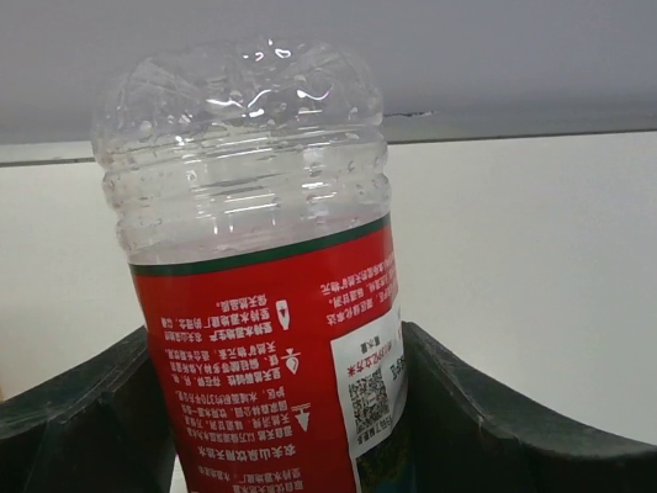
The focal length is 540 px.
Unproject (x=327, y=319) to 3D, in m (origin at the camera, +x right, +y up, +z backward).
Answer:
(0.000, -0.013, -0.096)

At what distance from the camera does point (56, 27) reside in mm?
439

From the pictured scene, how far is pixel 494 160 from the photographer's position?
654mm

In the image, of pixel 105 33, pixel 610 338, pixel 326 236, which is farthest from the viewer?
pixel 610 338

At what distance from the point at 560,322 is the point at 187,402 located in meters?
0.561

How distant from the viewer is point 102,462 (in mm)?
80

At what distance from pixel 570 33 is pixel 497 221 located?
20.8cm

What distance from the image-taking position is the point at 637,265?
63.7 centimetres

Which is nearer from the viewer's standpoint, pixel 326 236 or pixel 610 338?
pixel 326 236

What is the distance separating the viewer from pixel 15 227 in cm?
49.7

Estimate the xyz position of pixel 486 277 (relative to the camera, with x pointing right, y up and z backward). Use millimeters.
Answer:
(171, -35, -585)

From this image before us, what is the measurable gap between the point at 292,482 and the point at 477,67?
58.3cm

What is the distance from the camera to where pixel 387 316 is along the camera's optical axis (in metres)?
0.107

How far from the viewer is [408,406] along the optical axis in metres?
0.113

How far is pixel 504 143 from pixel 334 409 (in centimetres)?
63.0

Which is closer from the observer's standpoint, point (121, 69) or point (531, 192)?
point (121, 69)

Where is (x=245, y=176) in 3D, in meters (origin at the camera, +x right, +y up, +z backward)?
(-0.015, 0.012, -0.096)

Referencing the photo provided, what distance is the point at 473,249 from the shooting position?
0.596 m

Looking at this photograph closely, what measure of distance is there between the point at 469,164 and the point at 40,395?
2.000 feet

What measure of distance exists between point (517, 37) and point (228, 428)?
0.571 m

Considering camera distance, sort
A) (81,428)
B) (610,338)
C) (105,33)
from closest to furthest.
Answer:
(81,428) → (105,33) → (610,338)

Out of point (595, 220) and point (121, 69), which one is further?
point (595, 220)

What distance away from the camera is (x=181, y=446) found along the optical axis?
105mm
